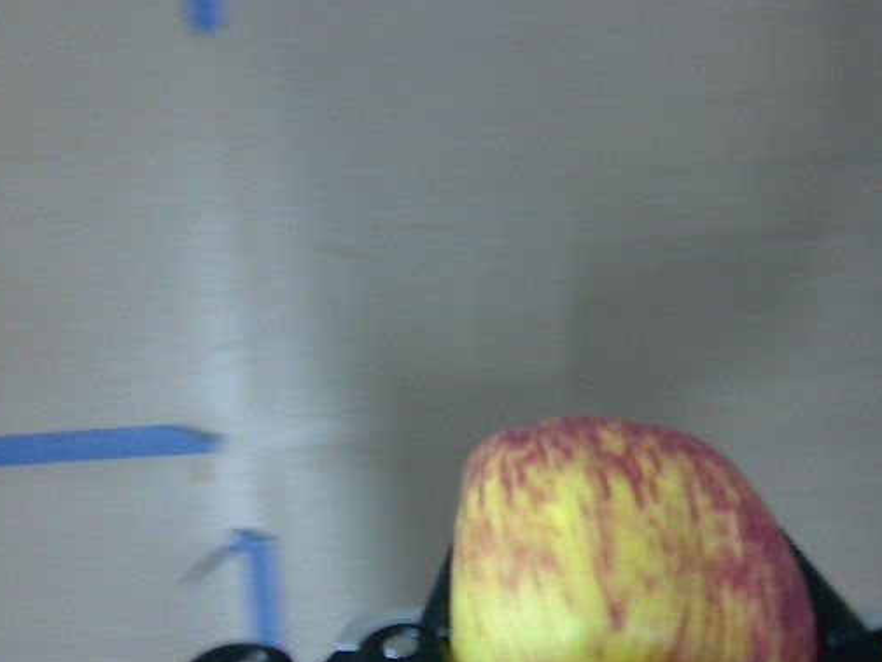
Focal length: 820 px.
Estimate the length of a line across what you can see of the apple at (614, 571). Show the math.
Real span ≈ 5.1 cm
Endpoints: (452, 571), (798, 571)
Apparent span = 798 − 452 = 346 px
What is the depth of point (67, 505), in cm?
26.1
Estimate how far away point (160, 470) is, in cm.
25.8
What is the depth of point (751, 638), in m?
0.108
